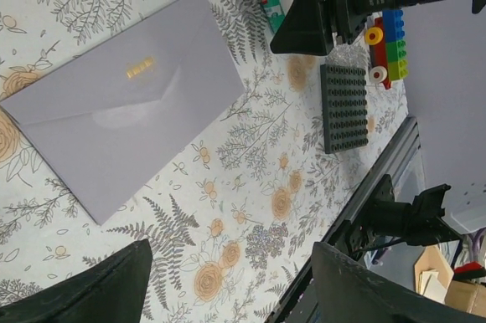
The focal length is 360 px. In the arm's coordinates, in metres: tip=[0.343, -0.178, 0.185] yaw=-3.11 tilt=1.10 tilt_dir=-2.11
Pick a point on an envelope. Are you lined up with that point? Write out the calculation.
Envelope: at (109, 116)
Spot straight below the gripper: (63, 224)
Gap right in the image ≈ 0.034 m
Gap up in the image ≈ 0.085 m
Image right, in the arm's axes = (cos(yaw), sin(yaw)) = (cos(-3.11), sin(-3.11)) = (-1.000, -0.032)
Image up, in the arm's axes = (-sin(yaw), cos(yaw)) = (0.032, -1.000)
Move = gap right × image right + gap up × image up = 0.034 × (-1.000, -0.032) + 0.085 × (0.032, -1.000) = (-0.031, -0.086) m
New position = tip + move = (0.343, -0.178) + (-0.031, -0.086) = (0.312, -0.264) m
Length of the move = √((-0.031)² + (-0.086)²) = 0.091 m
Lined up (within 0.02 m)? 0.091 ≥ 0.02, so no
